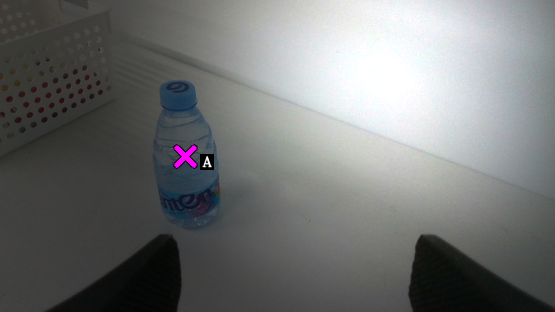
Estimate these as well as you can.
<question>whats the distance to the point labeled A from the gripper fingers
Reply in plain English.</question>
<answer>The Euclidean distance from the gripper fingertips to the point labeled A is 27.6cm.</answer>
